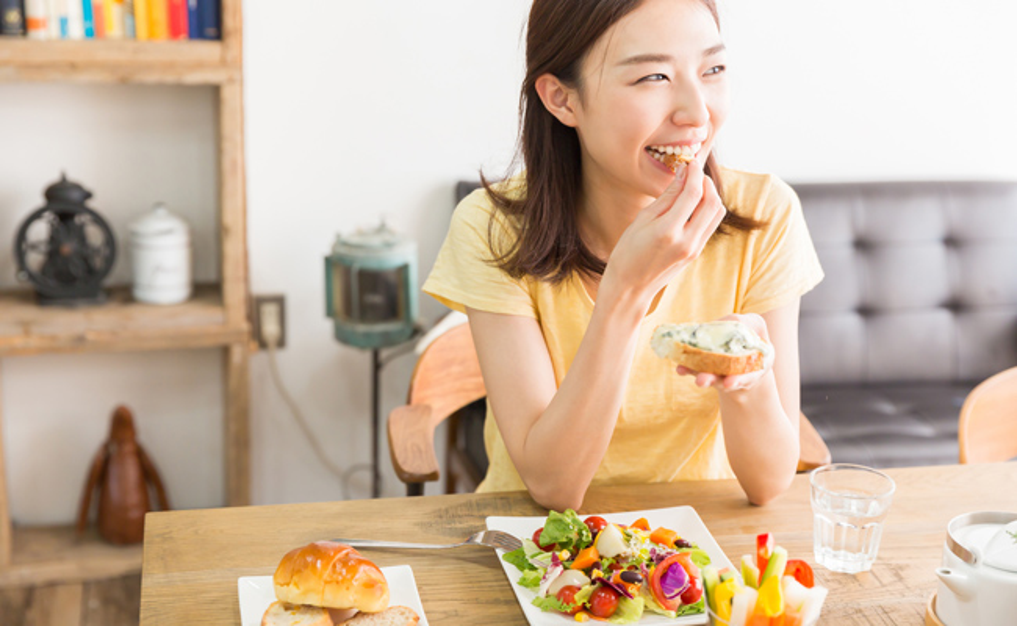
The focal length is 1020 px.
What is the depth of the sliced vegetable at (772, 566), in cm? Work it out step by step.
Edges: (778, 546), (760, 585)
True size ≈ 3.8 cm
Size in pixels = √((778 - 760)² + (585 - 546)²) = 43 px
Depth = focal length · true size / size in pixels = 1020 · 3.8 / 43 = 90.1 cm
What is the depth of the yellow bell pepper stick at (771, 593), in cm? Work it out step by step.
Edges: (772, 575), (772, 617)
True size ≈ 3.6 cm
Size in pixels = 617 - 575 = 42 px
Depth = focal length · true size / size in pixels = 1020 · 3.6 / 42 = 87.4 cm
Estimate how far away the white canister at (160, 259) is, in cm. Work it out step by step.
Edges: (158, 203), (163, 304)
True size ≈ 24.7 cm
Size in pixels = √((163 - 158)² + (304 - 203)²) = 101 px
Depth = focal length · true size / size in pixels = 1020 · 24.7 / 101 = 249.4 cm
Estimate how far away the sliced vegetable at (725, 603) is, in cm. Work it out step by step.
Edges: (732, 578), (724, 622)
True size ≈ 3.9 cm
Size in pixels = √((732 - 724)² + (622 - 578)²) = 45 px
Depth = focal length · true size / size in pixels = 1020 · 3.9 / 45 = 88.4 cm
